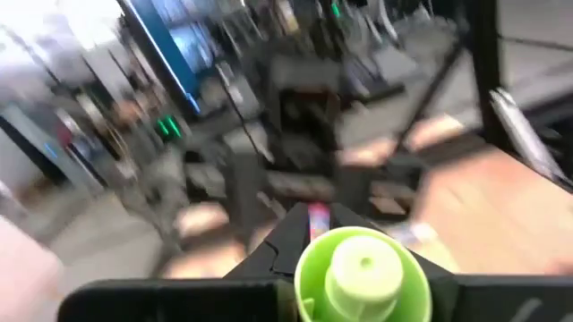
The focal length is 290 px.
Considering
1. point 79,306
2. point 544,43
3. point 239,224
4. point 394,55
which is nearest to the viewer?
point 79,306

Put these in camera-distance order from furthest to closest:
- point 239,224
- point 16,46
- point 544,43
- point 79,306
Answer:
1. point 16,46
2. point 544,43
3. point 239,224
4. point 79,306

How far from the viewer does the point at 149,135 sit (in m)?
4.69

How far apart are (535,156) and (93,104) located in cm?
506.5

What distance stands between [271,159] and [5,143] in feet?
18.59

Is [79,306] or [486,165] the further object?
[486,165]

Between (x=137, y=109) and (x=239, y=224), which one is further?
(x=137, y=109)

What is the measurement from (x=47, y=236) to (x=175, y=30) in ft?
13.85

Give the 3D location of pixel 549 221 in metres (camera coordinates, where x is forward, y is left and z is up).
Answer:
(0.374, -0.340, -0.075)

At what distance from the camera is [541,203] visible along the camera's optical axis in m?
0.40

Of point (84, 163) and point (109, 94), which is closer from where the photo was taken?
point (84, 163)

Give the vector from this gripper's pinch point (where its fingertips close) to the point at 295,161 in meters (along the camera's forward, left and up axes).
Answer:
(0.106, 0.005, 0.021)

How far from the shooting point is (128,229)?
9.782 feet

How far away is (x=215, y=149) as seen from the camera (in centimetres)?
21.4

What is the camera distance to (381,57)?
0.99 m

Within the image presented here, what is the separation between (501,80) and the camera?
471 millimetres

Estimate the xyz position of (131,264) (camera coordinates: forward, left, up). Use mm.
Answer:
(2394, 1313, -837)

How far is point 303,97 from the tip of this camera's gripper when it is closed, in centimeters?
11.6

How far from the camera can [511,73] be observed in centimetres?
225.5

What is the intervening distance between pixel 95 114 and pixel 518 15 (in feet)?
18.07

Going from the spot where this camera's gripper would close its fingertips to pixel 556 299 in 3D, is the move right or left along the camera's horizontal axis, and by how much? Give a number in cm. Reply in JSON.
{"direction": "right", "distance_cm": 2.2}

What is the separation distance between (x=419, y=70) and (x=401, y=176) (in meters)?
0.70

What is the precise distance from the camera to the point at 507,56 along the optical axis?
2.52 metres

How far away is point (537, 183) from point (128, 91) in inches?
208.90

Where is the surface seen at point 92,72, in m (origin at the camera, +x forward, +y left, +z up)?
(4.335, 2.964, 1.375)

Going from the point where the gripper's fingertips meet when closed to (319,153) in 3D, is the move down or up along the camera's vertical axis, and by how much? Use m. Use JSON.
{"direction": "up", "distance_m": 0.027}

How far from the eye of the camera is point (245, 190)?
0.18 m
